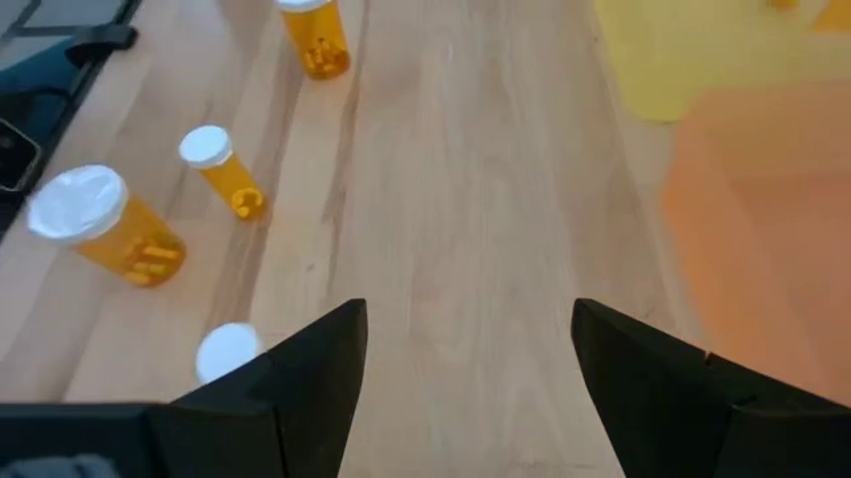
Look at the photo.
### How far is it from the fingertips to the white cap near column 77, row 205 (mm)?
215mm

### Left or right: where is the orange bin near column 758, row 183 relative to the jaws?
Right

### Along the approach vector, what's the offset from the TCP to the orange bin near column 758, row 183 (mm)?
165mm

